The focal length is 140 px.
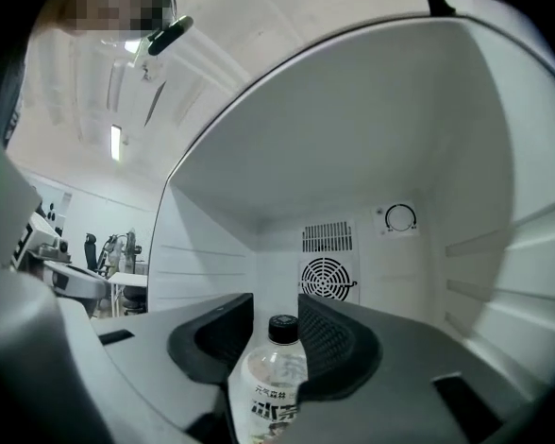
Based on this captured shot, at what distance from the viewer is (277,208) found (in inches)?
9.90

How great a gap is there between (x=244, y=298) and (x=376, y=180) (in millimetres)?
190

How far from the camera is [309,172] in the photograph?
16.1cm

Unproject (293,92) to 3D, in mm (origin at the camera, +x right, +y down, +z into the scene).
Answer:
(11, -93, 81)

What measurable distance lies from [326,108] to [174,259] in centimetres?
27.1

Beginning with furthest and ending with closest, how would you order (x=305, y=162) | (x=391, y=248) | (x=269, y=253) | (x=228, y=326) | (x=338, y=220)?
(x=269, y=253) → (x=338, y=220) → (x=391, y=248) → (x=305, y=162) → (x=228, y=326)

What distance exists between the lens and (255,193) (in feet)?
0.70

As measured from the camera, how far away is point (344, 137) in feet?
0.36

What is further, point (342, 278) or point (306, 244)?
point (306, 244)

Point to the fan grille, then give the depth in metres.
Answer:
[327,279], 0.210 metres

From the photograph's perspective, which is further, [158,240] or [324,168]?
[158,240]

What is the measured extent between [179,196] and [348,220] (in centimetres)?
28.7

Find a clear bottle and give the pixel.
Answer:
(274,391)

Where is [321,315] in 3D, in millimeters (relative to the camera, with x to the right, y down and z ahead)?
(26, 55, 73)

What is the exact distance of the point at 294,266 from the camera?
0.861 ft

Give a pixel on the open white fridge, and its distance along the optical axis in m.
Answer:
(392, 144), 0.101 m

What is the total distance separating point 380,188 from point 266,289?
27.7cm

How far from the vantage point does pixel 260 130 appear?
0.12 m

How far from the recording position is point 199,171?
17.3 centimetres

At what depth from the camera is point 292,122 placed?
0.10 meters
